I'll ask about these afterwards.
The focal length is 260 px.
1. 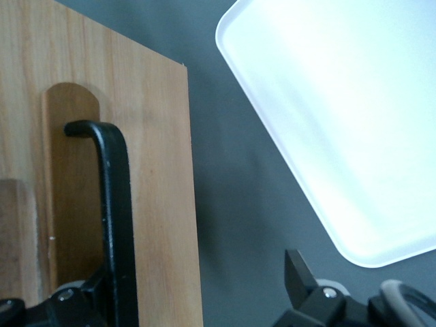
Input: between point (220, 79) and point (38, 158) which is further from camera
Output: point (220, 79)
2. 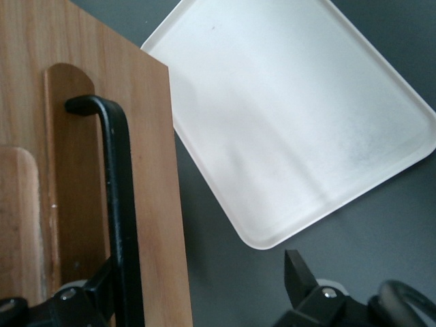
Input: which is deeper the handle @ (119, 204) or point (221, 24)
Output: point (221, 24)
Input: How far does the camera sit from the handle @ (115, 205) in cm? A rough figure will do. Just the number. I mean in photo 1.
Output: 12
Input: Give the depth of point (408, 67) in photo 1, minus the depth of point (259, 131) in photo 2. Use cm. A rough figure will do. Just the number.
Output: -9
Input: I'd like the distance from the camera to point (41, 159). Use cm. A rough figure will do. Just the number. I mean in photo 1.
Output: 14
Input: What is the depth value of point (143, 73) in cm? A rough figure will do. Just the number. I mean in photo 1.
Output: 20
